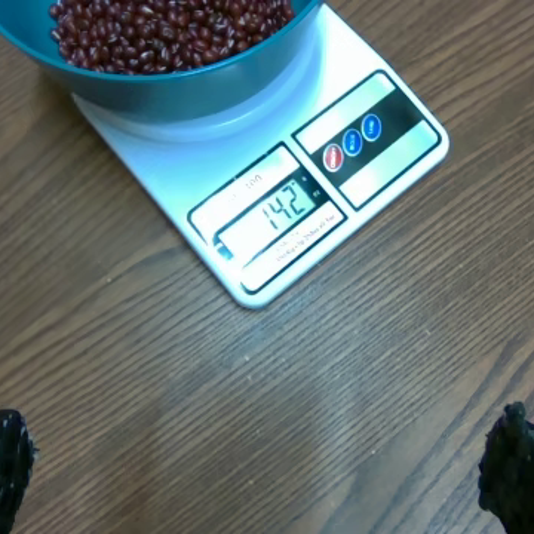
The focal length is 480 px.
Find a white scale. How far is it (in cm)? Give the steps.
Pixel: (269, 175)
Edge pixels: (163, 208), (364, 43)
Size in pixels = sqrt((364 - 163)**2 + (208 - 43)**2) = 260 px
Actual size ~ 15.0 cm
Depth = focal length * actual size / size in pixels = 480 * 15.0 / 260 = 27.7 cm
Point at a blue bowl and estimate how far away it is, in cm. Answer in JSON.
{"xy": [180, 95], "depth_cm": 19.8}
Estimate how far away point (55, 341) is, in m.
0.258
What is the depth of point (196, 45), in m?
0.236
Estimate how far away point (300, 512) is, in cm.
23.7
